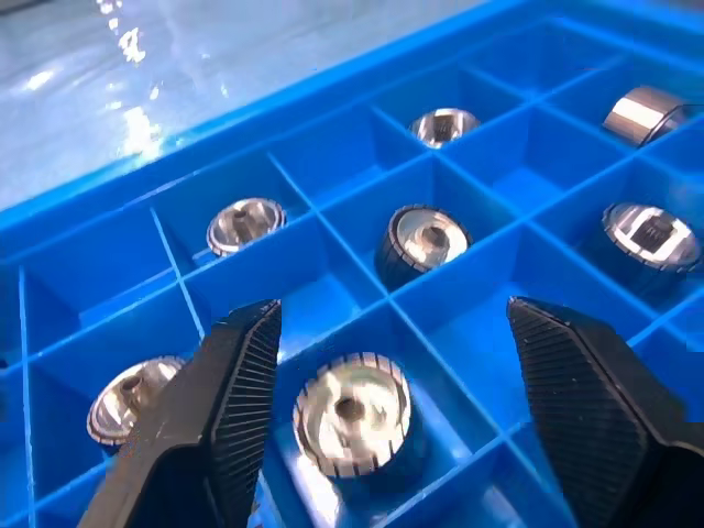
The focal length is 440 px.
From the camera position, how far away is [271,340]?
3.60 inches

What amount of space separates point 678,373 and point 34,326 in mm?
208

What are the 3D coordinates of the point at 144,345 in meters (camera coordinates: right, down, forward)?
(-0.075, 0.031, 0.161)

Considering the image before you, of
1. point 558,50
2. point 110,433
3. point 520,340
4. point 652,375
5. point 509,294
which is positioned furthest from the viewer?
point 558,50

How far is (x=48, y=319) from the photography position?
0.537 feet

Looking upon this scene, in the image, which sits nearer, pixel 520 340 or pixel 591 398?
pixel 591 398

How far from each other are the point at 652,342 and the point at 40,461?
0.178 meters

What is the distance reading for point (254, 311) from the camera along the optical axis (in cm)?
9.0

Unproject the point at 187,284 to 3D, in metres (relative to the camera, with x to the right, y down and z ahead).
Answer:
(-0.057, 0.007, 0.155)

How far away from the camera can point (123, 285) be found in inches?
7.46

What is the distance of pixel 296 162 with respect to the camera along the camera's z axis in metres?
0.198

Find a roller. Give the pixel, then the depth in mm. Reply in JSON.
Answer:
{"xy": [352, 414], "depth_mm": 129}

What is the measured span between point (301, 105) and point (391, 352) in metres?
0.110

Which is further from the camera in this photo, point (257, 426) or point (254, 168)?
point (254, 168)

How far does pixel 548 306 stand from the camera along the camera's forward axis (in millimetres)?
91

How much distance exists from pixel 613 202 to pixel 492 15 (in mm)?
105

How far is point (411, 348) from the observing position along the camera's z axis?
5.54 inches

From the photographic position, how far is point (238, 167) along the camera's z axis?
0.186m
